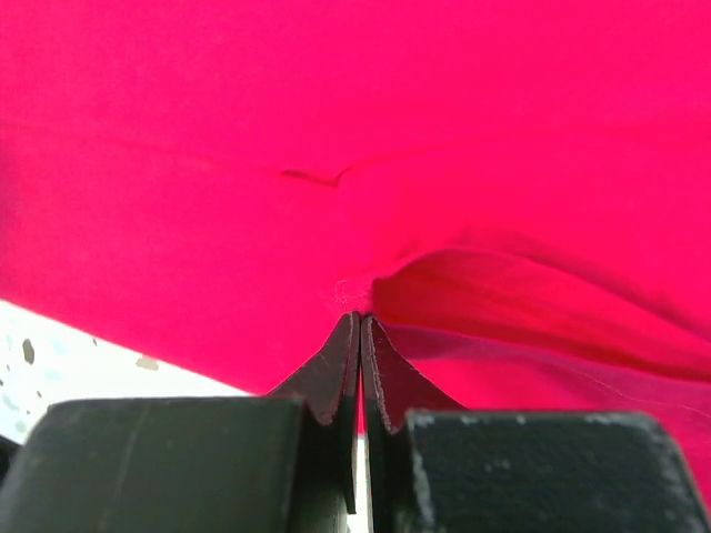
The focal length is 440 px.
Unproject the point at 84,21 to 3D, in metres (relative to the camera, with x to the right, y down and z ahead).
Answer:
(-0.149, -0.134, 0.230)

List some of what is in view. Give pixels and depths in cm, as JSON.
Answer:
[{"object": "red cloth", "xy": [367, 167], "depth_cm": 19.7}]

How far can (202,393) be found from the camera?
0.878 ft

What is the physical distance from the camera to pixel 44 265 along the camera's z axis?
0.28m

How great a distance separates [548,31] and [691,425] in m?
0.16

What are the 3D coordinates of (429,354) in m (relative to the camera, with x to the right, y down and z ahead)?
(0.030, 0.037, 0.199)

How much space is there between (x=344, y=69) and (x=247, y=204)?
3.18 inches

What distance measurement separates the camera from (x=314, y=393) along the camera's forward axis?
81 mm

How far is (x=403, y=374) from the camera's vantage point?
0.09m

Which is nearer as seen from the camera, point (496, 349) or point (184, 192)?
point (496, 349)

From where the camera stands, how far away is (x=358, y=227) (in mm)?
203

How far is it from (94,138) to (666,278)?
291mm

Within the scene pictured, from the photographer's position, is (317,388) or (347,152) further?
(347,152)

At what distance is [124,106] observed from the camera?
0.23 meters

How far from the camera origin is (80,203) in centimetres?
26.0

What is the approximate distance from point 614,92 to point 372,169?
9.8cm

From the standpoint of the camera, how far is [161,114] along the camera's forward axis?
8.91 inches

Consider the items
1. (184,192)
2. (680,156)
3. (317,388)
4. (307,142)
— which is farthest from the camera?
(184,192)
